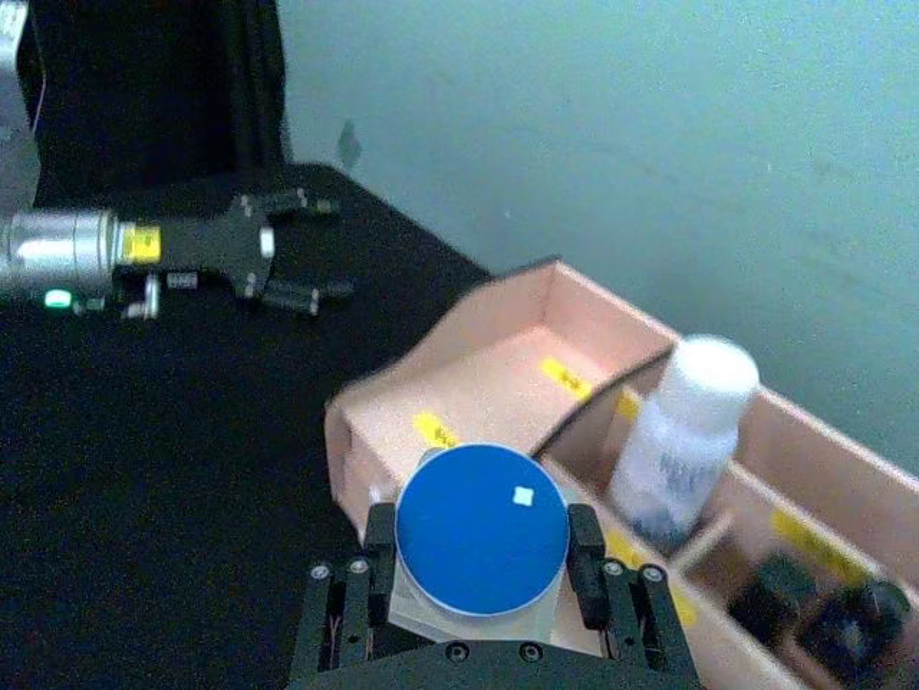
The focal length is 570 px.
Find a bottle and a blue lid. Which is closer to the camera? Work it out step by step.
Bottle: pixel (678, 449), depth: about 24.0 cm
Blue lid: pixel (480, 513), depth: about 15.6 cm
Compare the depths: 15.6 < 24.0
Answer: blue lid
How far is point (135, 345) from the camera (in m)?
0.500
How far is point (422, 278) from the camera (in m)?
0.636
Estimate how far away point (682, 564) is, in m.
0.259
